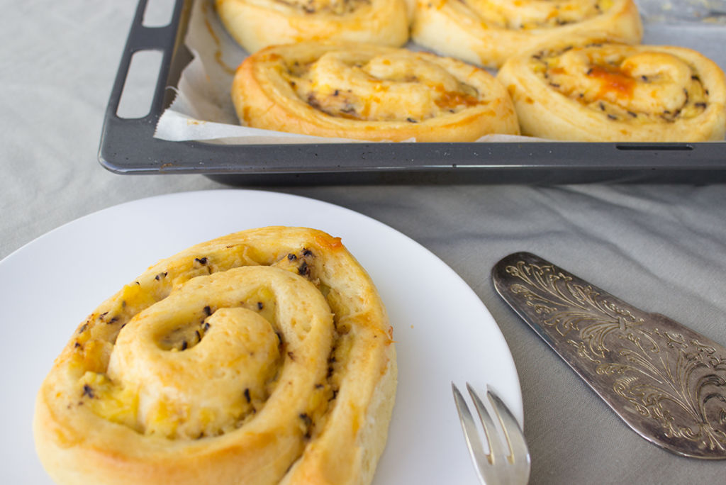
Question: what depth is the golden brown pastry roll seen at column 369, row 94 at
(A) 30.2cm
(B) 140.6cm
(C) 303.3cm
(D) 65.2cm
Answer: A

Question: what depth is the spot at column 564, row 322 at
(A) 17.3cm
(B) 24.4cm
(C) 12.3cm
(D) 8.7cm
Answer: B

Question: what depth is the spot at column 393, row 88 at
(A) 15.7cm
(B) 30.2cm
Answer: B

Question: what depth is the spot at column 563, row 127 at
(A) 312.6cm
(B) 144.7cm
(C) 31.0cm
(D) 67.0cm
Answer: C

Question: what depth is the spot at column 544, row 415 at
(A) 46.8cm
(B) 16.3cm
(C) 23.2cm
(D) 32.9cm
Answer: C

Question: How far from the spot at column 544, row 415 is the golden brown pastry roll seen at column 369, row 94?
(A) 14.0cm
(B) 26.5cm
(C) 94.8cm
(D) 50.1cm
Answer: A

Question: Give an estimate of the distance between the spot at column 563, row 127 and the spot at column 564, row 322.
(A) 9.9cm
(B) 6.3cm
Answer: A

